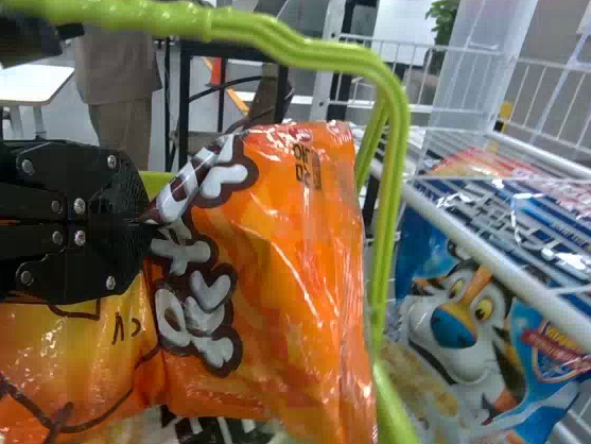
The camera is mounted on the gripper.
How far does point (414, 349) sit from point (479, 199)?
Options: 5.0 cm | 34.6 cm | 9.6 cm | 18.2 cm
18.2 cm
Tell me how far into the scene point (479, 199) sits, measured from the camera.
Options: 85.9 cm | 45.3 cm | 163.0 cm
45.3 cm
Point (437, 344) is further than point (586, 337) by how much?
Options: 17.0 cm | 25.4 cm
25.4 cm
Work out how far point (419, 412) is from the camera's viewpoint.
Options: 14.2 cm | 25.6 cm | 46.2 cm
46.2 cm
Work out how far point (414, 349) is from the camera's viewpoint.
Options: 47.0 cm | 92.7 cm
47.0 cm
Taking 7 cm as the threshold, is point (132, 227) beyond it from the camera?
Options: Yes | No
Yes
